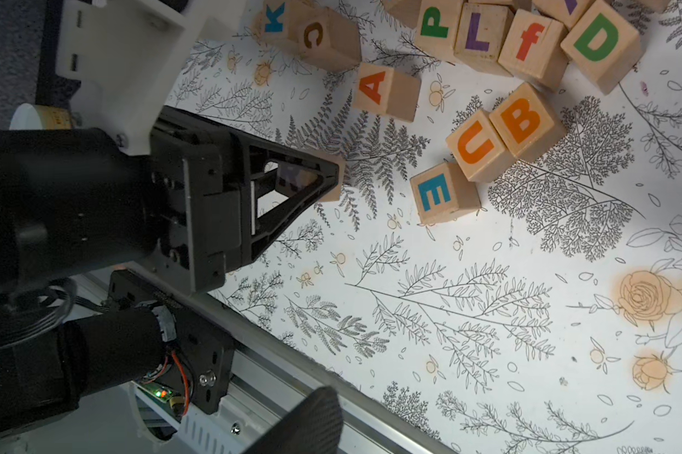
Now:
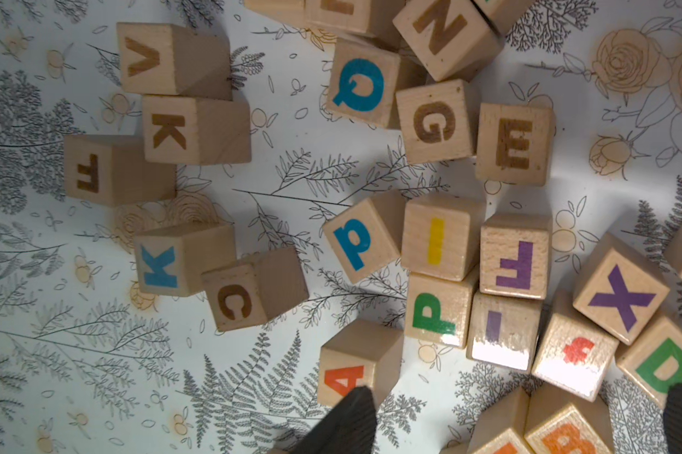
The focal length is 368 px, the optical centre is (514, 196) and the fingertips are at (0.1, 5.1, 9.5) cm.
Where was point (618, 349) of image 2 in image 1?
[563, 32]
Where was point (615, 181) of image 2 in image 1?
out of view
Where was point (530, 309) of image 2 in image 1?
[501, 7]
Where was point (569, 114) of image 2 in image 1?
out of view
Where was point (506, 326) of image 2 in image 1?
[483, 23]
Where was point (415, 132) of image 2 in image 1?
out of view
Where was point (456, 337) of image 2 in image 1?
[448, 39]
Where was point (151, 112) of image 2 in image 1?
out of view
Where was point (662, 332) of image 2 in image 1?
[596, 9]
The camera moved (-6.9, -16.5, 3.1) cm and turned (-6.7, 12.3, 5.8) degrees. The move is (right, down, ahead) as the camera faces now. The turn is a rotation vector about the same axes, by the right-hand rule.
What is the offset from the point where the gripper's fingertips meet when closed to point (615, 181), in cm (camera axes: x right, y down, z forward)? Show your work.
In image 1: out of view, so can't triangulate
Estimated depth ≈ 17.3 cm
Right of the camera = (x − centre x) × depth ÷ focal length = (615 − 514) × 17.3 ÷ 368 = 4.7 cm
Down from the camera = (y − centre y) × depth ÷ focal length = (181 − 196) × 17.3 ÷ 368 = -0.7 cm
From the fingertips = (right, down, depth) − fingertips = (4.7, -0.7, 17.3) − (0.1, 5.1, 9.5) = (4.6, -5.8, 7.8) cm
Would the fingertips close on that exact spot? no
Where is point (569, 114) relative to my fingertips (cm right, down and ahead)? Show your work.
In image 1: out of view, so can't triangulate
Estimated depth ≈ 17.3 cm
Right of the camera ≈ 2.6 cm
Down from the camera ≈ -3.6 cm
From the fingertips = (right, down, depth) − fingertips = (2.6, -3.6, 17.3) − (0.1, 5.1, 9.5) = (2.5, -8.7, 7.8) cm
Would the fingertips close on that exact spot? no
